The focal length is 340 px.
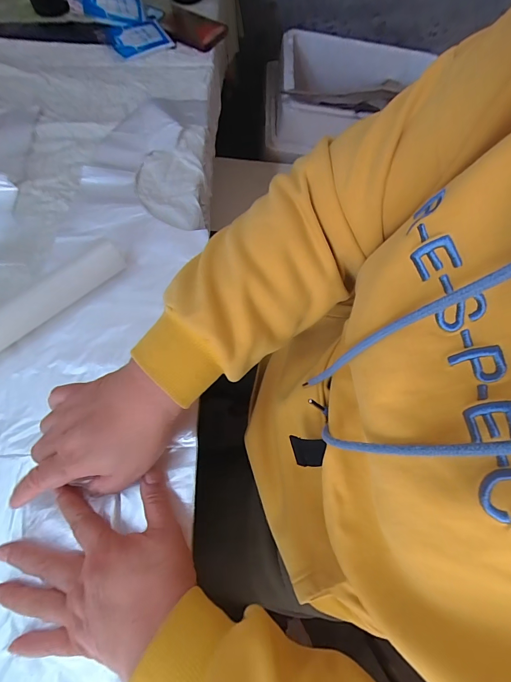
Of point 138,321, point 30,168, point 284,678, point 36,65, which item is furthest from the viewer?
point 36,65

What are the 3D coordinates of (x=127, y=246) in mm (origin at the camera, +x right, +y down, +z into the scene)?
(-153, -114, 423)

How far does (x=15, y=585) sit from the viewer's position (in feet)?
0.941

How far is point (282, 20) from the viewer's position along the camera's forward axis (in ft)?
2.629

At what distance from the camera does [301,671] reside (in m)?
0.202

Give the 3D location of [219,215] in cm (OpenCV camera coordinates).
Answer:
(-9.1, -32.4, 90.3)

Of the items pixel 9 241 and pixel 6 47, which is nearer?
pixel 9 241

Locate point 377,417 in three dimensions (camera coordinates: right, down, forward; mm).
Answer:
(74, 46, 201)

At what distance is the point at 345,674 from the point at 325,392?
7.66 inches

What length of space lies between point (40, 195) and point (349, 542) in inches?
20.69

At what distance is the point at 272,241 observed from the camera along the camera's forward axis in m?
0.270

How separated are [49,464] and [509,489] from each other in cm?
31.5

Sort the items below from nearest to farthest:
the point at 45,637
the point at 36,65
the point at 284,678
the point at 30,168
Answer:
the point at 284,678 → the point at 45,637 → the point at 30,168 → the point at 36,65

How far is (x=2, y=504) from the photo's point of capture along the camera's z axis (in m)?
0.317

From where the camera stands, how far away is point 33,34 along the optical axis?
1.829 feet

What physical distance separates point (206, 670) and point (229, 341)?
0.208 m

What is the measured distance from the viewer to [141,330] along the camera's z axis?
1.264 ft

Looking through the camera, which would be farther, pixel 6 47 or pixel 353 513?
pixel 6 47

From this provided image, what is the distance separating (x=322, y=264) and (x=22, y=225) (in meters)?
0.384

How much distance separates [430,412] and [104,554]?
266 mm

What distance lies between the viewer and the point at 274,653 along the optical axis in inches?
8.02

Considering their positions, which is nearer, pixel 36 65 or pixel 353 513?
pixel 353 513

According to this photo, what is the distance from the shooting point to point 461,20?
2.721ft
